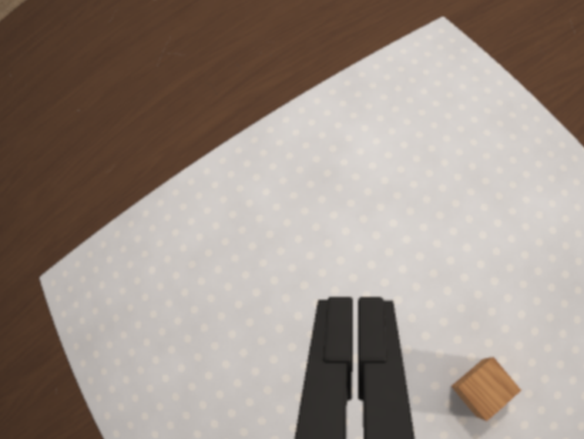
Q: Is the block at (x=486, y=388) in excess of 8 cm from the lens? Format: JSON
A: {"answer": true}
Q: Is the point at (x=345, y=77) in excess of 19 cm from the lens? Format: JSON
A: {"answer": true}
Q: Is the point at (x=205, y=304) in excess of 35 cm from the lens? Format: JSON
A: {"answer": false}
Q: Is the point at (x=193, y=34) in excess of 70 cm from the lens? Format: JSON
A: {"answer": false}
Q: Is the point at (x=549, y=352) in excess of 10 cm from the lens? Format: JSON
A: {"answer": true}
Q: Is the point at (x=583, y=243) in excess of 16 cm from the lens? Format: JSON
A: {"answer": true}
